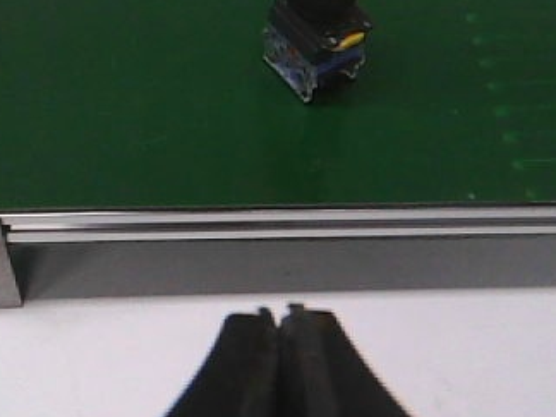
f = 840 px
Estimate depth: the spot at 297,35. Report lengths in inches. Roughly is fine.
Around 13 inches.
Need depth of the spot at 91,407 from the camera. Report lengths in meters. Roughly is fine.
Around 0.35 meters.
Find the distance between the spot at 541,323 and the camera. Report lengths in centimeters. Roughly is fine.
Around 39 centimeters.
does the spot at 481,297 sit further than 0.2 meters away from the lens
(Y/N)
Y.
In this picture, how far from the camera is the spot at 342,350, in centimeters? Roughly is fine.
Around 11 centimeters.
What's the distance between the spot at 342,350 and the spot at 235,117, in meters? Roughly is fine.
Around 0.26 meters.
